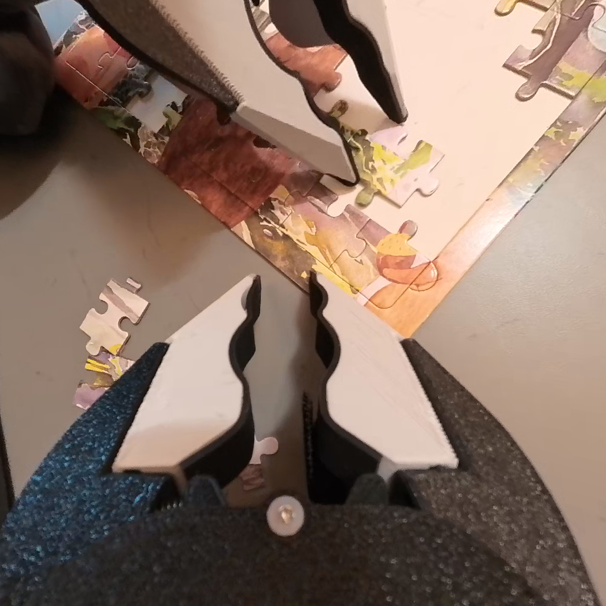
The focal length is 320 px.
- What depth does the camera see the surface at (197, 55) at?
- 0.106 m
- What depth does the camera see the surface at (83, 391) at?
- 0.174 m
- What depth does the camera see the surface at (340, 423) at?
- 0.070 m
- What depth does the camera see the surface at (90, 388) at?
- 0.173 m
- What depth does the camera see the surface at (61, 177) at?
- 0.202 m
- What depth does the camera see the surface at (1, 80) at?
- 0.170 m
